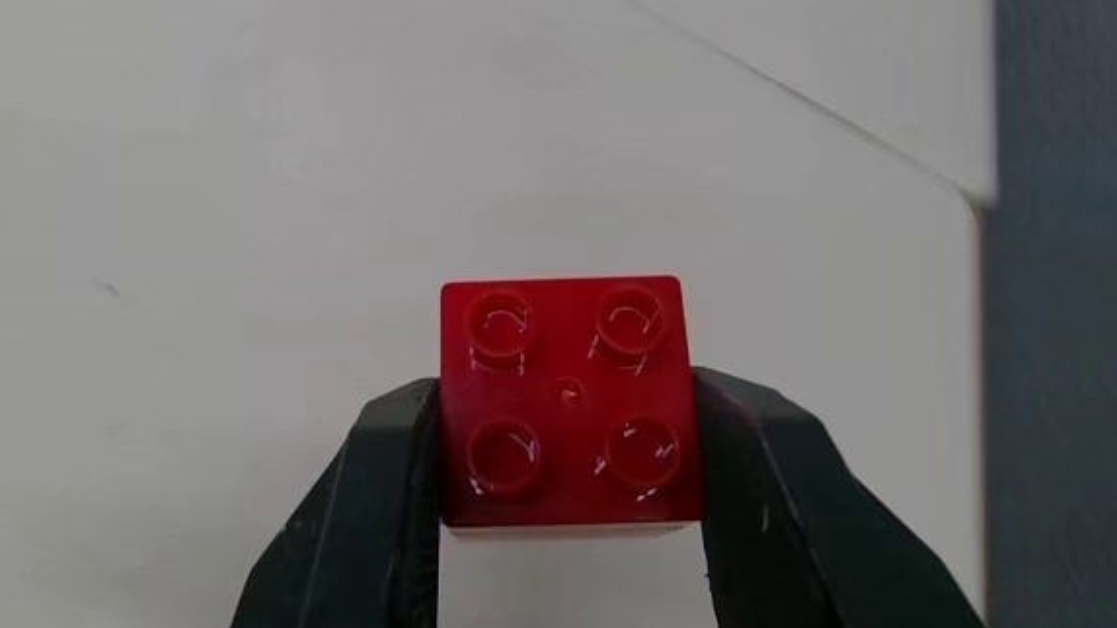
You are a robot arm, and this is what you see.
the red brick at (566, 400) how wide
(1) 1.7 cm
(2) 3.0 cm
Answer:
2
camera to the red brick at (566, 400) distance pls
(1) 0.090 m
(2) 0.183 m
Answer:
1
